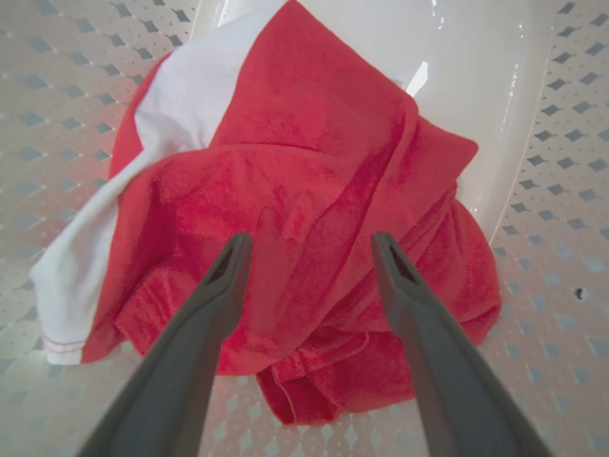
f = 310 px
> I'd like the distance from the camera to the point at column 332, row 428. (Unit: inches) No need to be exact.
approximately 6 inches
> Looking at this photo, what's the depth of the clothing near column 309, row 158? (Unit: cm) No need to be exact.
approximately 15 centimetres
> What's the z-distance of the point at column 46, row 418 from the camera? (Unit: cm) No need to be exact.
approximately 12 centimetres
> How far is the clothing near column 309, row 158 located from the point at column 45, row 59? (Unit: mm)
approximately 109 millimetres
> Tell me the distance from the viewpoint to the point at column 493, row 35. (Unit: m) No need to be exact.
approximately 0.15 metres
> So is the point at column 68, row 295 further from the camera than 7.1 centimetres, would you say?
yep
